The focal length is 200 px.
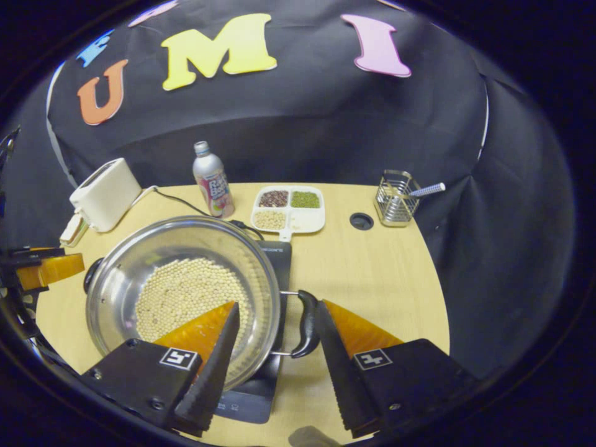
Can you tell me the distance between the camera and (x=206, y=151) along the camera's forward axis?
0.339 m

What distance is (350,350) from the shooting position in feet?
0.252

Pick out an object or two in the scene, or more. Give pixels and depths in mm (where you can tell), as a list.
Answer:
- pot (125, 279): 210 mm
- cooktop (250, 397)

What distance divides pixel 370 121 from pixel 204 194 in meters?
0.486

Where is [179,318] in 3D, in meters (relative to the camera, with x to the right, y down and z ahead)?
(-0.154, 0.143, 0.203)

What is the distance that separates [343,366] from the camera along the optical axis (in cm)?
7.2

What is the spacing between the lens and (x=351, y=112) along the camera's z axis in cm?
45.5

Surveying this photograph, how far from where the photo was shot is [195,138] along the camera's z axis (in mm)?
502

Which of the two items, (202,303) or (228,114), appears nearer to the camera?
(202,303)

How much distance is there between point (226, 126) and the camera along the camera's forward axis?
1.591 ft

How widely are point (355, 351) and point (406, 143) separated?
2.057 ft

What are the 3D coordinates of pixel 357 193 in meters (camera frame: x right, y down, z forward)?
(0.154, -0.087, 0.494)

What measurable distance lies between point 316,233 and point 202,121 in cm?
47.6

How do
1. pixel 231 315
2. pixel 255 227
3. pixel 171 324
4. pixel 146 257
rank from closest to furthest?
pixel 231 315, pixel 171 324, pixel 146 257, pixel 255 227

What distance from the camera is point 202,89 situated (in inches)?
15.22

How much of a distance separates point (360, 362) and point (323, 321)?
2.58 inches

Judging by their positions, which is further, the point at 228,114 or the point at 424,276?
the point at 228,114

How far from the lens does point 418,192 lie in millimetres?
329
